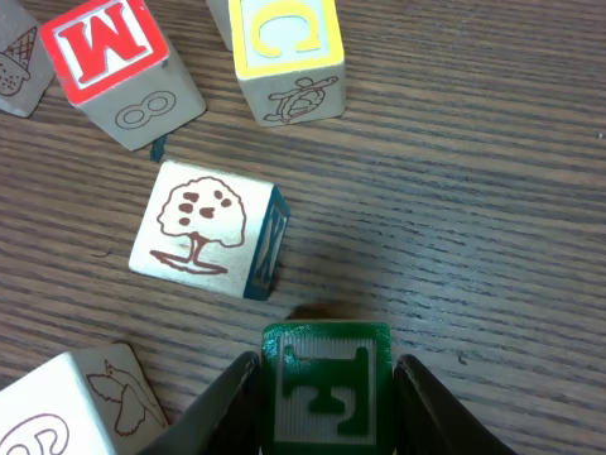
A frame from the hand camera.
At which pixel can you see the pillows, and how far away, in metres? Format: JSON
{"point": null, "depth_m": null}

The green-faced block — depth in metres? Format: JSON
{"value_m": 0.089}

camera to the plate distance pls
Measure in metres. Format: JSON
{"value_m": null}

